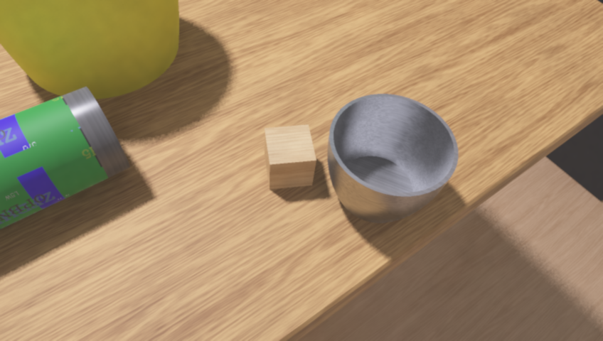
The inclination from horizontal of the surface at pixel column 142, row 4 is 88°.
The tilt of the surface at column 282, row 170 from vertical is 0°.
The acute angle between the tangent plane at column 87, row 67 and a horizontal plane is 84°.
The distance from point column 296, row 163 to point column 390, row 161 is 7.8 cm.
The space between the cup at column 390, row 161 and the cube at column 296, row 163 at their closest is 0.7 cm.
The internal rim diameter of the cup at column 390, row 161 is 7.4 cm.
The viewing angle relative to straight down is 35°.
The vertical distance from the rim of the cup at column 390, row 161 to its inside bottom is 5.2 cm.
